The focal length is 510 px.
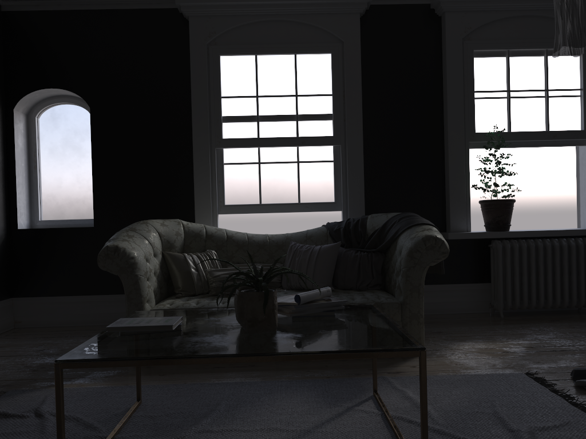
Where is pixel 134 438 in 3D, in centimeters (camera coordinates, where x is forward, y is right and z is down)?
(255, -80, 105)

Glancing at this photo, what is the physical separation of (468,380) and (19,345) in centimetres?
394

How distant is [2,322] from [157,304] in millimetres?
2229

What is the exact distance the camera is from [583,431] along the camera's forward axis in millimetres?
2493

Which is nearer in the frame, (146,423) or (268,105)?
(146,423)

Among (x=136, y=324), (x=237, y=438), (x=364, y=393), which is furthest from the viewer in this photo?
(x=364, y=393)

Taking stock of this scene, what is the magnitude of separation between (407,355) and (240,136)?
13.1ft

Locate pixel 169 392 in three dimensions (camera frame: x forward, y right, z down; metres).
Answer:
(3.23, -0.79, 1.04)

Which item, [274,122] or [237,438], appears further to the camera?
[274,122]

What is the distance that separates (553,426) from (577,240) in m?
3.44

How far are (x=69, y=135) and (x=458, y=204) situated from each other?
4492 mm

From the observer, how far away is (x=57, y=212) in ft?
19.4

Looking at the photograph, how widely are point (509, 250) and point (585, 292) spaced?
996 mm

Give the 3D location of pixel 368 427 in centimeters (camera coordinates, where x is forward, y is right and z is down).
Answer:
(261, 39, 102)

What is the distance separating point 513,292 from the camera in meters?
5.43

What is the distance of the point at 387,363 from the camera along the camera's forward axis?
149 inches

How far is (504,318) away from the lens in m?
5.34

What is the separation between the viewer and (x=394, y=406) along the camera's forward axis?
2.90 m

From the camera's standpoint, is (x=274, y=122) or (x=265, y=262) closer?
(x=265, y=262)

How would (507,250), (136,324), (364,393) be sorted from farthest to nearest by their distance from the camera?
(507,250) → (364,393) → (136,324)

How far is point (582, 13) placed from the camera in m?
2.38

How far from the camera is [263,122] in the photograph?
18.1 ft

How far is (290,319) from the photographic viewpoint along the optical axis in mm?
2640
